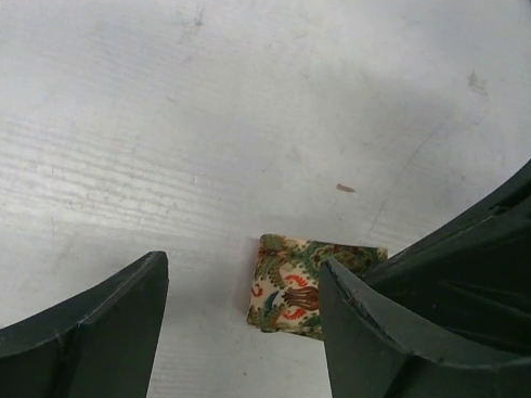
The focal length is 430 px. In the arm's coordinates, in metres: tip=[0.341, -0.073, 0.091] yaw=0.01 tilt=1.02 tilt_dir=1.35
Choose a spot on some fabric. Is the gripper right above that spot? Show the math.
Fabric: at (283, 306)
Spot straight below the gripper: (196, 262)
Error right in the picture ~ 0.036 m
Error up in the picture ~ -0.020 m
Picture right, in the arm's axes = (cos(yaw), sin(yaw)) = (cos(0.01), sin(0.01)) = (1.000, 0.010)
Picture up, in the arm's axes = (-sin(yaw), cos(yaw)) = (-0.010, 1.000)
Move = error right * picture right + error up * picture up = 0.036 * (1.000, 0.010) + (-0.020) * (-0.010, 1.000) = (0.036, -0.020) m
Goal = tip + move = (0.341, -0.073) + (0.036, -0.020) = (0.377, -0.093) m
Length of the move = sqrt(0.036**2 + (-0.020)**2) = 0.041 m
Lined up (within 0.02 m)? 0.041 >= 0.02, so no
